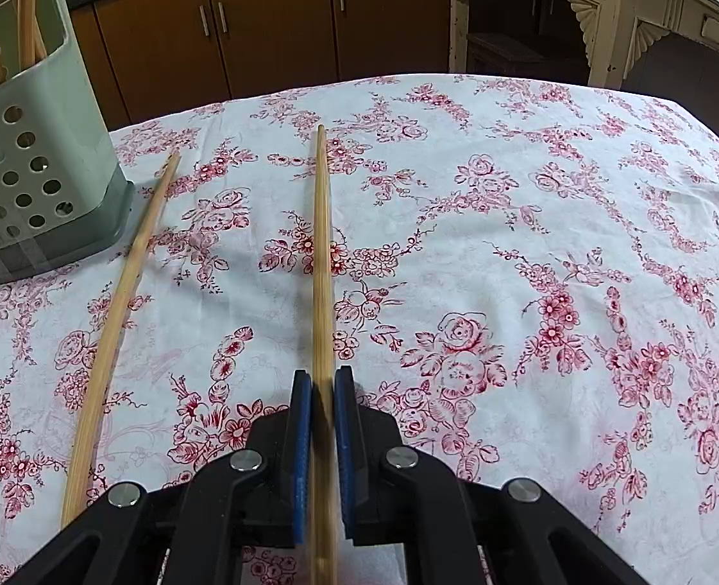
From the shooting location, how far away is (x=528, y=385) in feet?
0.432

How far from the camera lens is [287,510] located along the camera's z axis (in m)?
0.069

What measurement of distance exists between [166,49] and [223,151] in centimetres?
116.2

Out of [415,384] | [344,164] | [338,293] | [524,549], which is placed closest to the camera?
[524,549]

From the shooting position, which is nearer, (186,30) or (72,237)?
(72,237)

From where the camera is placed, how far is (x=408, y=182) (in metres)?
0.208

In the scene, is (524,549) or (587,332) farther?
(587,332)

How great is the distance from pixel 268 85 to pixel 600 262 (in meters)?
1.327

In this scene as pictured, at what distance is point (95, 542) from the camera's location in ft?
0.163

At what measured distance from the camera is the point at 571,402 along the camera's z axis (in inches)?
4.97

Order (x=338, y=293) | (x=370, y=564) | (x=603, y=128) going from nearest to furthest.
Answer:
(x=370, y=564) → (x=338, y=293) → (x=603, y=128)

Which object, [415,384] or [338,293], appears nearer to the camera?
[415,384]

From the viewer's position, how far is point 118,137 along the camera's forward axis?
26.0 cm

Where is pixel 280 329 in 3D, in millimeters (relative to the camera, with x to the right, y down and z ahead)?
(-30, 14, 148)

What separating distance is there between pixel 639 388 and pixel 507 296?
0.232ft

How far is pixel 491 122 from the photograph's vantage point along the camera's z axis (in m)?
0.258

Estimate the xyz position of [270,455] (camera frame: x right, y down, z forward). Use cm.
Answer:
(-2.0, 3.7, 8.4)

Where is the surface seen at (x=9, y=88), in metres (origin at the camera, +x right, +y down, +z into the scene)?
(-0.142, -0.085, 0.098)

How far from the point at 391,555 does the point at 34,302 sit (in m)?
0.203

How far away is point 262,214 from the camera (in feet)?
0.628

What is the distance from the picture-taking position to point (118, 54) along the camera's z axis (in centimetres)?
94.6

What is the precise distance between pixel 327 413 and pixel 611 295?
0.137 meters

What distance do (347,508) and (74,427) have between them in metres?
0.117
